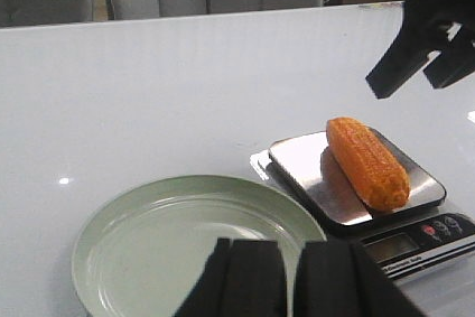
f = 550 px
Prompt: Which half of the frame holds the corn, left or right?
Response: right

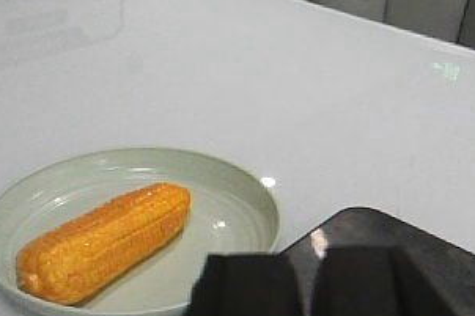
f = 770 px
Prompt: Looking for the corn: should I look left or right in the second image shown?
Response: left

